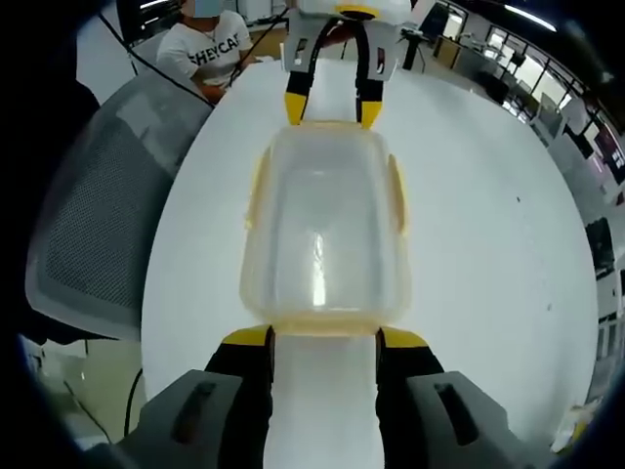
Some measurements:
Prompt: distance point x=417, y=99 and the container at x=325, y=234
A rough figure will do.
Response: Close to 0.41 m.

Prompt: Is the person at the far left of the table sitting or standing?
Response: Sitting

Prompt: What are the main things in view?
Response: Clear plastic container, two grippers, white table, mesh chair, seated person

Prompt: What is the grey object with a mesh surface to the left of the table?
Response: An office chair

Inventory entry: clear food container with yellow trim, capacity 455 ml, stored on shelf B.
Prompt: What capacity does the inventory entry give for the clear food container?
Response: The entry gives its capacity as 455 ml.

